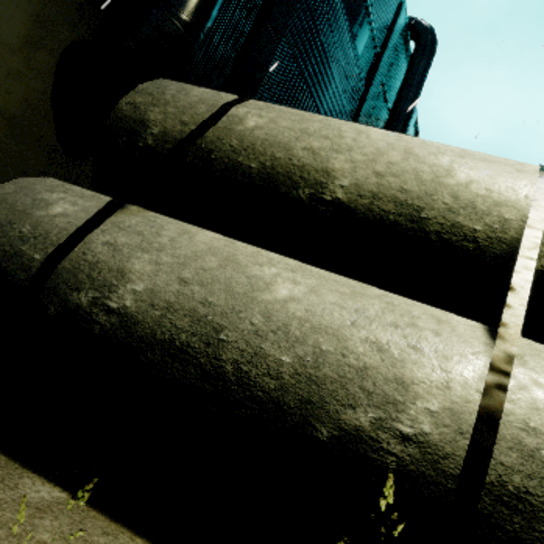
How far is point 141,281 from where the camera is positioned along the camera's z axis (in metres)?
3.62

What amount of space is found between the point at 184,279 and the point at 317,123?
220 centimetres

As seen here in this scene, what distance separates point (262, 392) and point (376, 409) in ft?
2.23

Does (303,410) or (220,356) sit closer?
(303,410)

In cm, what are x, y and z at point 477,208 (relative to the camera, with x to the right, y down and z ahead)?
(168, -53, 388)

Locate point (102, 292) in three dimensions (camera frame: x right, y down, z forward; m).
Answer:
(-1.16, 0.12, 3.63)

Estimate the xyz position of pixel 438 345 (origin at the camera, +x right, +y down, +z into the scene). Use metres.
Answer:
(1.05, 0.45, 3.06)

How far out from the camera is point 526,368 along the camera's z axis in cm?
291

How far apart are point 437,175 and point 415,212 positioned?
414 millimetres

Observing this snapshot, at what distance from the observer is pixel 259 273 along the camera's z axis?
3.62 meters

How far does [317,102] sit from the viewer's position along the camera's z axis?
14.9 meters

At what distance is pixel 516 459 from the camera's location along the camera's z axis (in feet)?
8.41

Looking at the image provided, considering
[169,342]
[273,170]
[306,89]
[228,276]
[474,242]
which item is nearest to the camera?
[169,342]

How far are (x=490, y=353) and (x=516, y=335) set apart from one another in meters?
0.19

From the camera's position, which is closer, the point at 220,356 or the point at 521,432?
the point at 521,432

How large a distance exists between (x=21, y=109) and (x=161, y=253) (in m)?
4.41

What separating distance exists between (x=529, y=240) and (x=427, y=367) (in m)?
1.36

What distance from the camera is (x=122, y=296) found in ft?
11.7

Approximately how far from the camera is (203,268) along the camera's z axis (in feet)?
12.0

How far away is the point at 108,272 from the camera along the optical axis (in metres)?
3.71

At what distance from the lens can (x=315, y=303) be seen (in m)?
3.36

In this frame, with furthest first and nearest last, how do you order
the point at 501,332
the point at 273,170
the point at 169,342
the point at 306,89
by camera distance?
the point at 306,89 > the point at 273,170 > the point at 169,342 > the point at 501,332
